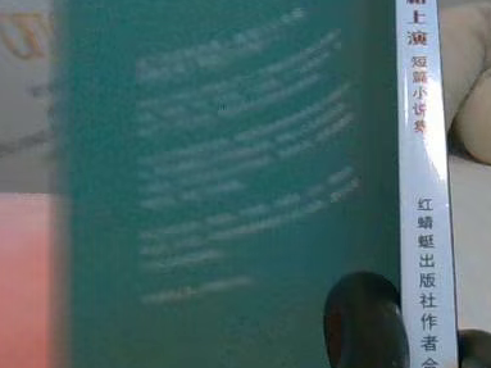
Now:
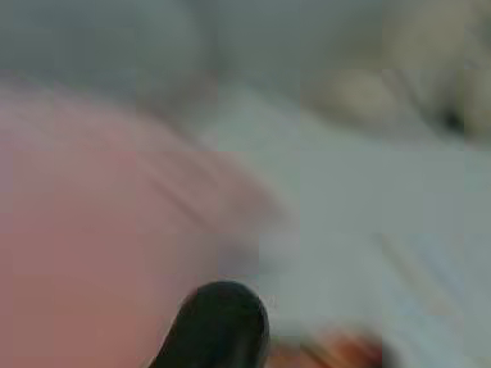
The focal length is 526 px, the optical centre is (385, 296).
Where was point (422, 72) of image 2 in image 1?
hidden
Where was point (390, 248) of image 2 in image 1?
hidden
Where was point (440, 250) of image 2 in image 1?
hidden
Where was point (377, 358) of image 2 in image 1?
out of view
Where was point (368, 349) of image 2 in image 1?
out of view
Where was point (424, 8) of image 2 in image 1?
hidden
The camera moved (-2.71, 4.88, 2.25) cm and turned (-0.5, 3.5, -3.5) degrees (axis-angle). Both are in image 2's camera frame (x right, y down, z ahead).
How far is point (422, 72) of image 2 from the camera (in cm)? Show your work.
Same point in image 1: hidden, so can't triangulate
Depth ≈ 103.3 cm
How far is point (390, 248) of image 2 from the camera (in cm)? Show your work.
Same point in image 1: hidden, so can't triangulate
Depth ≈ 53.6 cm
